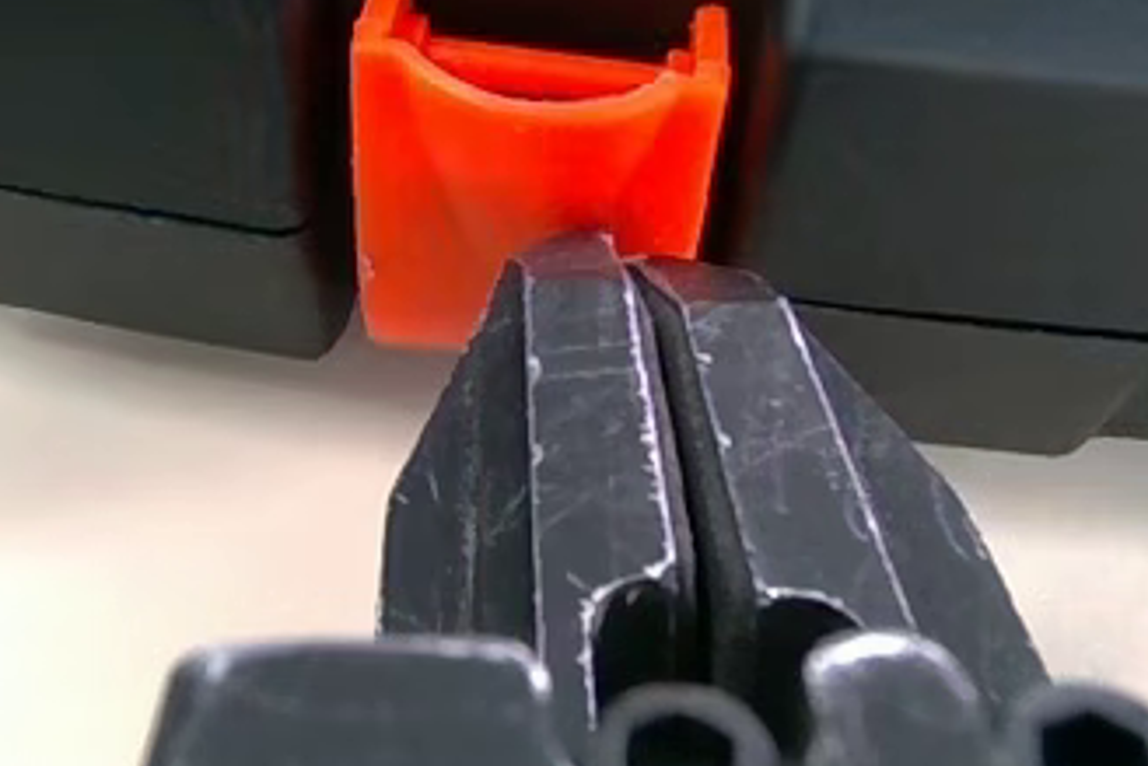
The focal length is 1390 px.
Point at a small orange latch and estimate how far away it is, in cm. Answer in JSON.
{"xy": [537, 141], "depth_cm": 9.2}
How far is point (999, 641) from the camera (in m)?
0.061
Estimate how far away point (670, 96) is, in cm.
9.1
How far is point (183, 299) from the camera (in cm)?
13.1
